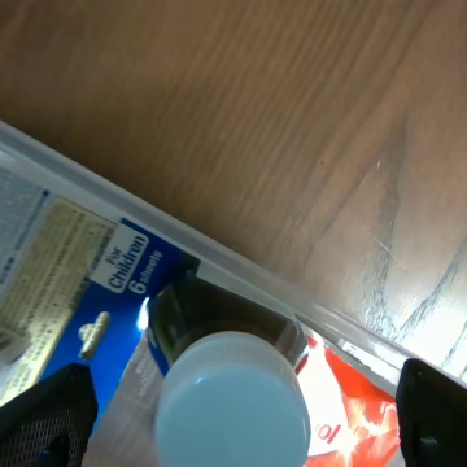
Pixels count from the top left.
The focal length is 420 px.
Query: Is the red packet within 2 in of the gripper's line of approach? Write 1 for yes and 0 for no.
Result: 0
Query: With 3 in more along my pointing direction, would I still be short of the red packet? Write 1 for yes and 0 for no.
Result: 0
